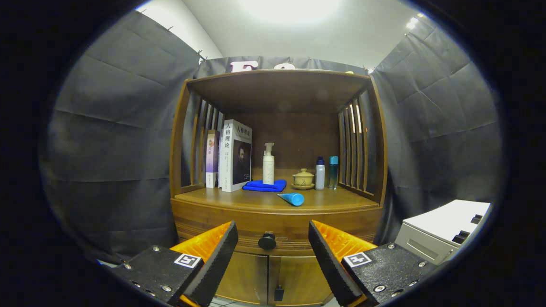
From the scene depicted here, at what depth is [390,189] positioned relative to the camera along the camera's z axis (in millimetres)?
887

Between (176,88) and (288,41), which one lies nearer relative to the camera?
(176,88)

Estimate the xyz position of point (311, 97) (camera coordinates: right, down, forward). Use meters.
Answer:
(0.136, -0.226, 0.508)

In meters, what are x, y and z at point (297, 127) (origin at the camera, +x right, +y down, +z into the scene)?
(0.110, -0.137, 0.696)

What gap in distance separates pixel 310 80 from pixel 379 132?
245mm

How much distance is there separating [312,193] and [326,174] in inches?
7.18

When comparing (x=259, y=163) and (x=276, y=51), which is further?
(x=276, y=51)

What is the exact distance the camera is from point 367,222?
28.6 centimetres

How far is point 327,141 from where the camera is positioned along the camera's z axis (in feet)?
2.23

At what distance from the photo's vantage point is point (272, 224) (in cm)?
30.7

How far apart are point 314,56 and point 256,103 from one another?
162.6 centimetres

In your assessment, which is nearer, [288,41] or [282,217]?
[282,217]

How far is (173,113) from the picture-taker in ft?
3.14

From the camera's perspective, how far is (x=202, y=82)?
15.29 inches

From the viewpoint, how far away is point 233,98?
529 millimetres

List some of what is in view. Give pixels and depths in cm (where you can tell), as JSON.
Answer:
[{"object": "white pump bottle", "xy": [268, 164], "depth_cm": 58.3}, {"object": "round black knob", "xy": [267, 241], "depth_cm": 26.0}, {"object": "blue tube", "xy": [292, 198], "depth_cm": 34.1}, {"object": "countertop", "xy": [334, 199], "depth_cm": 39.6}, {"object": "folded blue cloth", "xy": [264, 185], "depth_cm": 52.4}, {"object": "white box", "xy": [444, 229]}]

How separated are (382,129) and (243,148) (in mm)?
467

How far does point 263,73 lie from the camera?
1.196 ft
